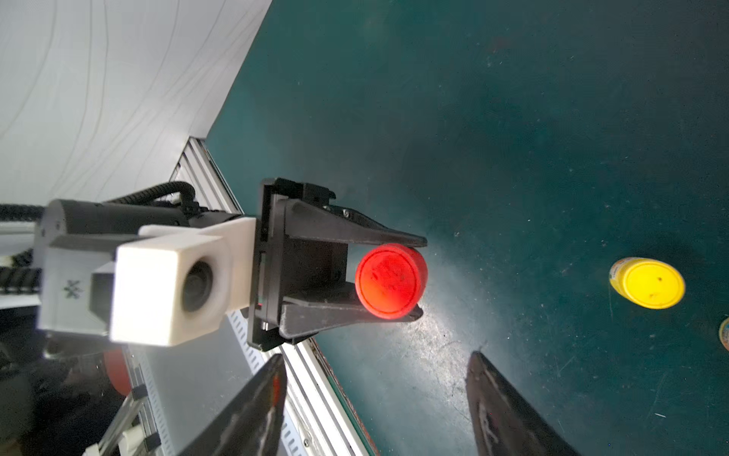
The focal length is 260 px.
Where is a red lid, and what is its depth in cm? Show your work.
Position in the image: (391, 277)
Opposite edges: (357, 269), (423, 292)
Size in pixels = sqrt((423 - 357)^2 + (292 - 269)^2) = 70 px
Real size ≈ 3.4 cm
Distance = focal length * real size / size in pixels = 260 * 3.4 / 70 = 12.6 cm
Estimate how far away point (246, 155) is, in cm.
49.6
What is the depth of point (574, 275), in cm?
24.0
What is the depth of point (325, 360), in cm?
37.4
